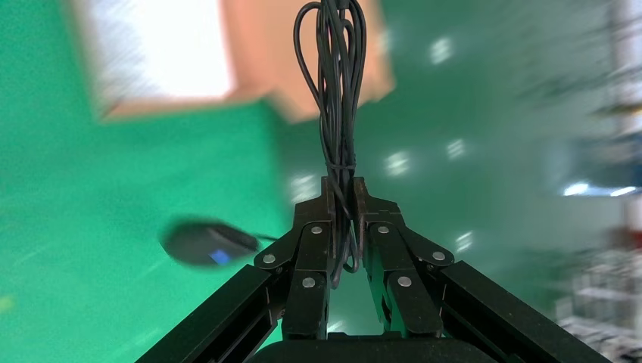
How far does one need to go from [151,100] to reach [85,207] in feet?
0.453

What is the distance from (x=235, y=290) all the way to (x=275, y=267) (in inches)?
0.55

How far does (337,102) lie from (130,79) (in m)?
0.331

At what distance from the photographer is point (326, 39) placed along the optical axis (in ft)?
0.451

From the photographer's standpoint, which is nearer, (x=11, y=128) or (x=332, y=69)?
(x=332, y=69)

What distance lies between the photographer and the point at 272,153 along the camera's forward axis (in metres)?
0.489

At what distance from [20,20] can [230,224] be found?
0.297 m

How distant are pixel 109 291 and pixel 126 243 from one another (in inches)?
2.04

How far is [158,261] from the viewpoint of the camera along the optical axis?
14.95 inches

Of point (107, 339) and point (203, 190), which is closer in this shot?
point (107, 339)

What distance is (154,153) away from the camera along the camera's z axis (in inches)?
15.07

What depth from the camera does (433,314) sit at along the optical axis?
0.078 meters

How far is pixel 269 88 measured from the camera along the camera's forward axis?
1.512ft

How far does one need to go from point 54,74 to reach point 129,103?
6.8 cm

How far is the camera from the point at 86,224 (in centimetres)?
33.6

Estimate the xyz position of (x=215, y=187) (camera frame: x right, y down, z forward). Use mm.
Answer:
(-140, 4, 430)

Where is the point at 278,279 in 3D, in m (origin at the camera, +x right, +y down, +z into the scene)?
(-0.013, 0.028, 0.099)

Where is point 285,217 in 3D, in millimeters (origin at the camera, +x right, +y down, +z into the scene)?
(-58, 49, 501)

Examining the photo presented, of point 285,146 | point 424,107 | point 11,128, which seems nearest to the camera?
point 11,128

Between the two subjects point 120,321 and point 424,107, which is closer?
point 120,321

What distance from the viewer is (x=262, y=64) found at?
46.6cm

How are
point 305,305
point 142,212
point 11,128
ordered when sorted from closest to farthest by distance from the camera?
point 305,305 < point 11,128 < point 142,212

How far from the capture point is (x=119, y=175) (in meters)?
0.357
